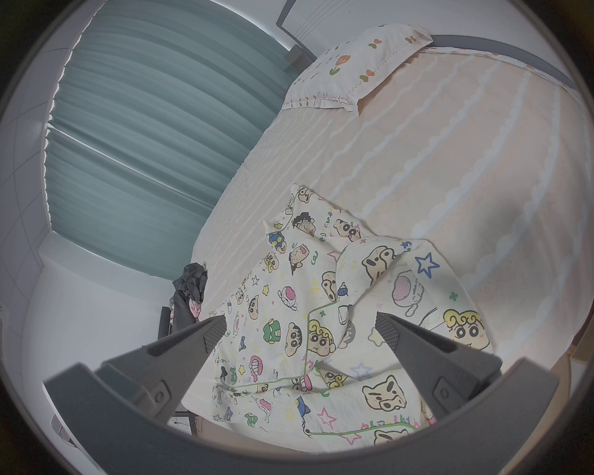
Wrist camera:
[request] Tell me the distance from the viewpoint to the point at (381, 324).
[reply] 8.1 cm
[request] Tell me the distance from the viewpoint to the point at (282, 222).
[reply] 36.7 cm
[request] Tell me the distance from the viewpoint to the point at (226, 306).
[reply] 43.2 cm
